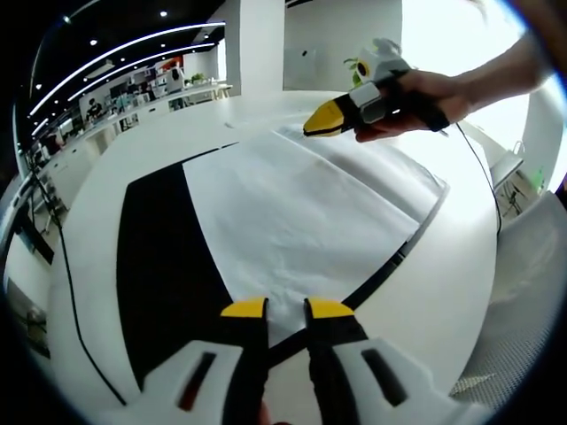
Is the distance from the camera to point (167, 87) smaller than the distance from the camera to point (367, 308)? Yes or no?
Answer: no
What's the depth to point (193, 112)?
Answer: 62.3 cm
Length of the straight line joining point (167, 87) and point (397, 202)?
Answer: 479.6 cm
